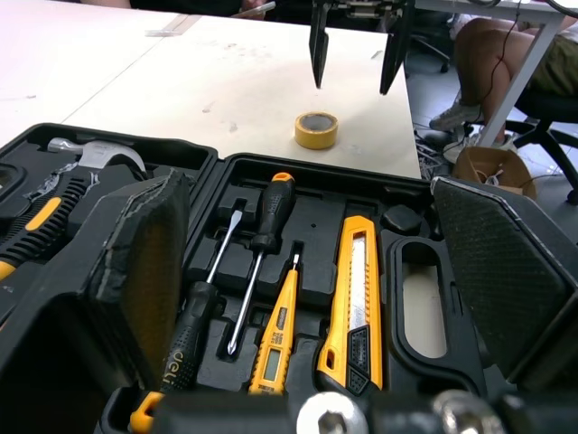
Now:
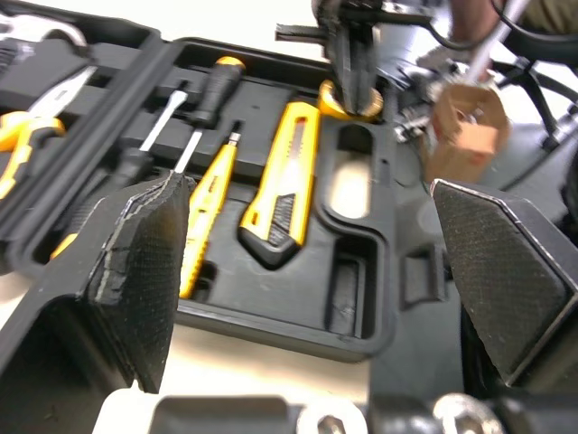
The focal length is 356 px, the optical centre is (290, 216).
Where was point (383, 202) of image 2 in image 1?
[461, 335]
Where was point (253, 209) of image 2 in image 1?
[327, 348]
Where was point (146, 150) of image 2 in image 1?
[212, 282]
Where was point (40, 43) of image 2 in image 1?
[104, 170]
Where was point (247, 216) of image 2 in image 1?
[322, 358]
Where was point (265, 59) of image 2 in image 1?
[314, 171]
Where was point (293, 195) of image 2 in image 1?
[365, 329]
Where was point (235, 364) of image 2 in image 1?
out of view
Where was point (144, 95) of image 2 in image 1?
[204, 218]
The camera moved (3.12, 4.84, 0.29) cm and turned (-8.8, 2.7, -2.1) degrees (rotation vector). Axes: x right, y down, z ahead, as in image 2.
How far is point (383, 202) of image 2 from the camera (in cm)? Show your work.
Match in image 1: (461, 335)
Lens distortion: small
Corrected for the turn = (461, 335) rotated by (8.8, -2.7, 2.1) degrees = (431, 280)
Disparity in y = 280 - 202 = 78 px
Pixels from centre = 280 - 216 = 64 px
Depth = (focal length * move down - pixels from centre * move ahead) / disparity = (356 * 4.84 - 64 * 0.29) / 78 = (1723.04 - 18.56) / 78 = 1704.48 / 78 = 21.9 cm
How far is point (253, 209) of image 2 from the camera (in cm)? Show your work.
Match in image 1: (327, 348)
Lens distortion: small
Corrected for the turn = (327, 348) rotated by (8.8, -2.7, 2.1) degrees = (305, 289)
Disparity in y = 289 - 209 = 80 px
Pixels from centre = 289 - 216 = 73 px
Depth = (focal length * move down - pixels from centre * move ahead) / disparity = (356 * 4.84 - 73 * 0.29) / 80 = (1723.04 - 21.17) / 80 = 1701.87 / 80 = 21.3 cm
